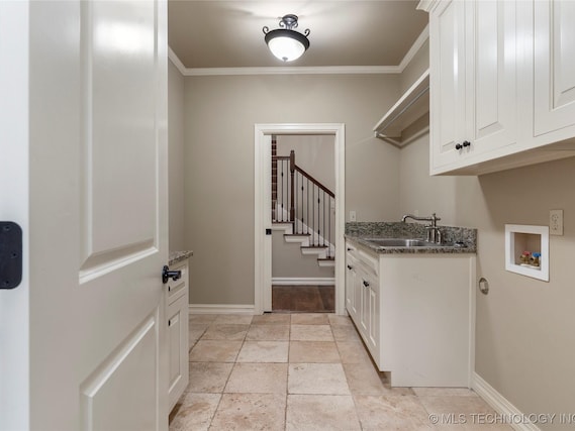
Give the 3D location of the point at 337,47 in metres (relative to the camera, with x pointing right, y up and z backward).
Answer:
(0.48, 1.63, -2.86)

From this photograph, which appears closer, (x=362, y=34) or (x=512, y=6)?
(x=512, y=6)

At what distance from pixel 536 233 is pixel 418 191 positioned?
140 centimetres

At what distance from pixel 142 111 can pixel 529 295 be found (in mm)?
1891

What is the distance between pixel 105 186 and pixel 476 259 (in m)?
2.08

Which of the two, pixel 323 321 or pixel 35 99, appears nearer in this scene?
pixel 35 99

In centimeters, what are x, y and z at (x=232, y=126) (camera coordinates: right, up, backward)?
(-62, 101, -334)

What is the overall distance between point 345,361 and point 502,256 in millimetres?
1312

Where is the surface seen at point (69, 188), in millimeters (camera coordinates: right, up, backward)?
(-400, 50, -545)

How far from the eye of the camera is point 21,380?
45 centimetres

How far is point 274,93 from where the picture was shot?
330 centimetres

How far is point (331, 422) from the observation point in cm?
159

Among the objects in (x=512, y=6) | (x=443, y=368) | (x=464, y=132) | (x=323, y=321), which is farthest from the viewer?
(x=323, y=321)

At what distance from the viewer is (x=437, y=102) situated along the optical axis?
174 cm

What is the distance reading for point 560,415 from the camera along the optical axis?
4.25 ft

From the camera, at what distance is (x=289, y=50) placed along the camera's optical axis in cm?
248

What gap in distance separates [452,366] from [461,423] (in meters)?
0.36

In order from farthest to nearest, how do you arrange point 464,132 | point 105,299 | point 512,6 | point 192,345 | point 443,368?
1. point 192,345
2. point 443,368
3. point 464,132
4. point 512,6
5. point 105,299

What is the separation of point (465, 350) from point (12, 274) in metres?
2.28

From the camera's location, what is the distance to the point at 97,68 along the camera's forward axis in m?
0.63

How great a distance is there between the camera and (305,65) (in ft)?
10.5

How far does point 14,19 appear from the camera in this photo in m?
0.44

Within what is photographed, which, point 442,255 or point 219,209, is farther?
point 219,209
